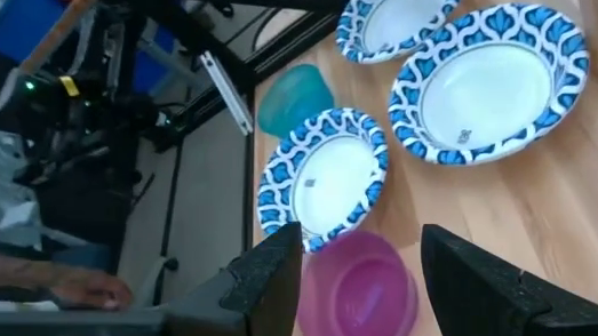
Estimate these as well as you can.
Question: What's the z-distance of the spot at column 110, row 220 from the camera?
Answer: approximately 9.3 feet

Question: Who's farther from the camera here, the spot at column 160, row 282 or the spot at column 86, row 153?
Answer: the spot at column 160, row 282

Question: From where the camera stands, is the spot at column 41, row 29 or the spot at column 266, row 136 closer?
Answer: the spot at column 266, row 136

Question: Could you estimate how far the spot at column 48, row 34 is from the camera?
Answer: approximately 7.3 feet

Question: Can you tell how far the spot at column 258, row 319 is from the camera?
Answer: approximately 0.2 feet

